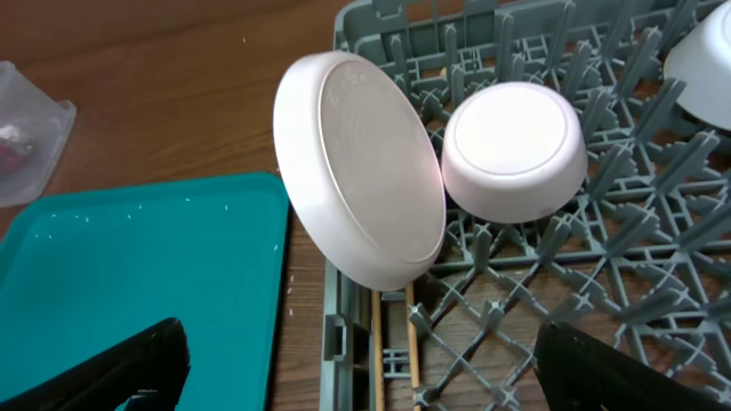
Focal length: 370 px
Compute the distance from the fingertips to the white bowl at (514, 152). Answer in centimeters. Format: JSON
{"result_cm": 22.1}
